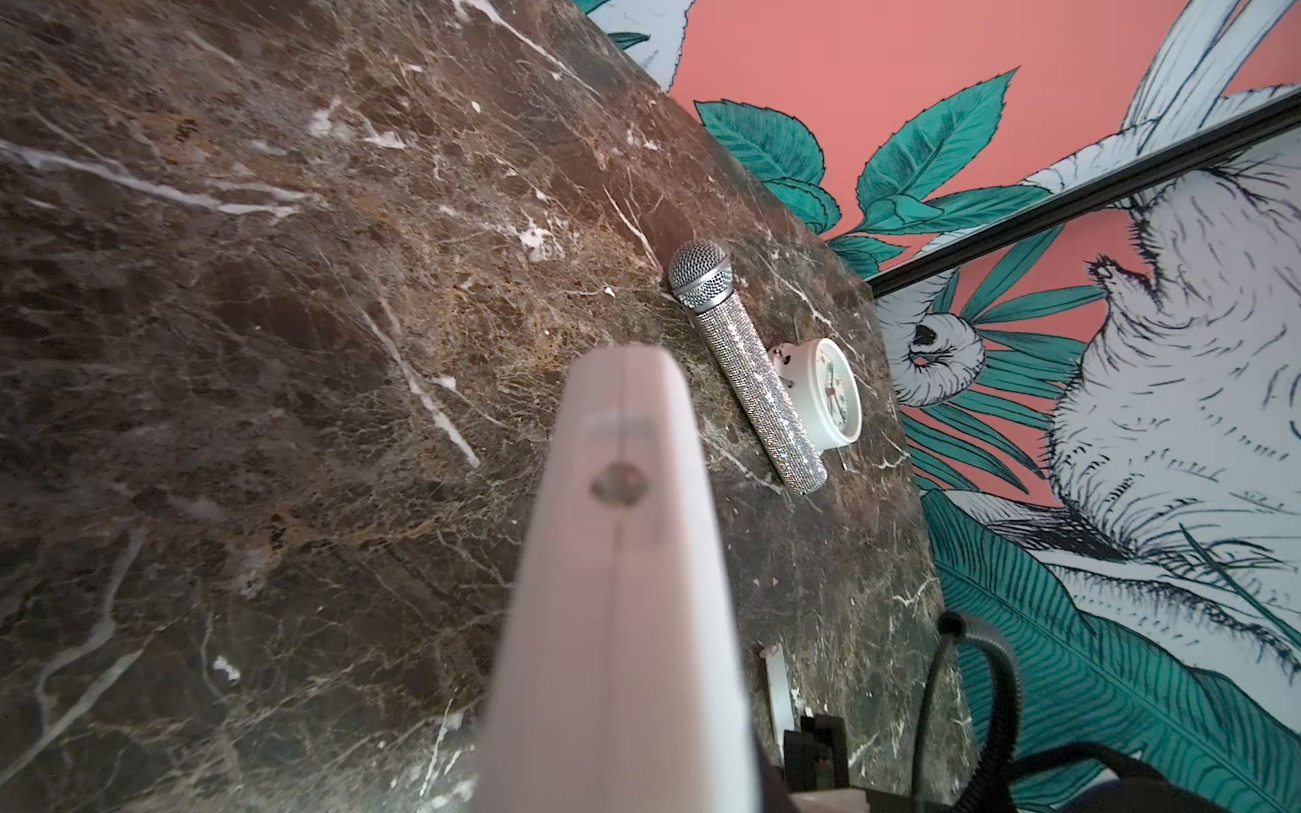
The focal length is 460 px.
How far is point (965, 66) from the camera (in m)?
0.520
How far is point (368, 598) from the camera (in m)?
0.183
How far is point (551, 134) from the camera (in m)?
0.330
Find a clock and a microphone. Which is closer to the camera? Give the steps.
Clock: pixel (810, 365), depth ≈ 42.8 cm
Microphone: pixel (702, 263), depth ≈ 35.1 cm
Depths: 35.1 < 42.8
Closer: microphone
